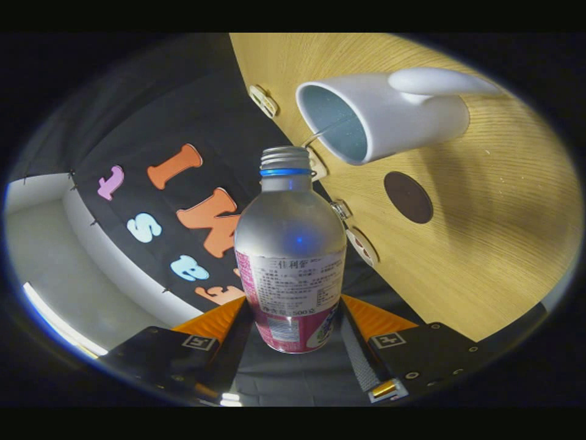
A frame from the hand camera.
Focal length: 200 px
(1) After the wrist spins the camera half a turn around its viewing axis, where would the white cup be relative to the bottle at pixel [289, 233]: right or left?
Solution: left
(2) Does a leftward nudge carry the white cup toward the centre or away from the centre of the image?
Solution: toward the centre
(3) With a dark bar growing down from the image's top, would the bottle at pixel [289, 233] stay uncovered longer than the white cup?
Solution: yes
